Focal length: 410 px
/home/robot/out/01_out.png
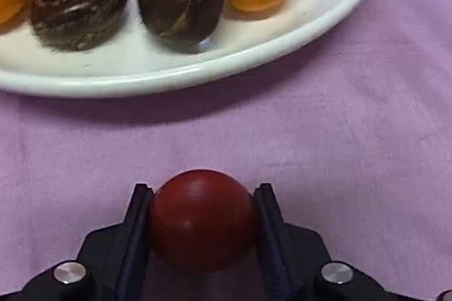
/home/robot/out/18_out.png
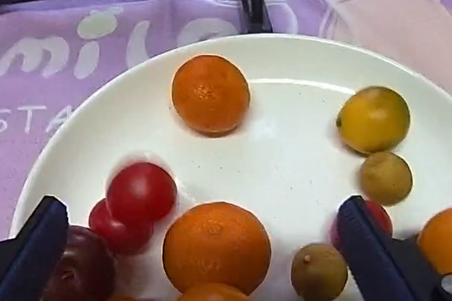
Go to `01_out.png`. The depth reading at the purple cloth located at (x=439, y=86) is 6 inches.
